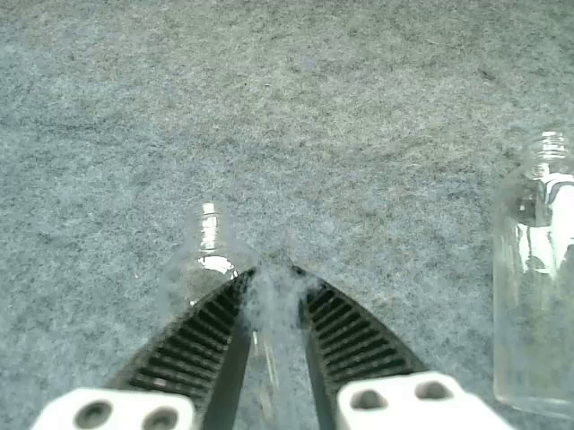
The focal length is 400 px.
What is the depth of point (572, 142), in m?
0.20
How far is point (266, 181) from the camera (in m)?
0.20
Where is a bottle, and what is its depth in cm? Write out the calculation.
Location: (534, 199)
Edges: (533, 141), (533, 411)
Span in pixels = 411 - 141 = 270 px
True span ≈ 12.4 cm
Distance = focal length × true span / span in pixels = 400 × 12.4 / 270 = 18.4 cm
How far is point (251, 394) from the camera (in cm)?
14.8
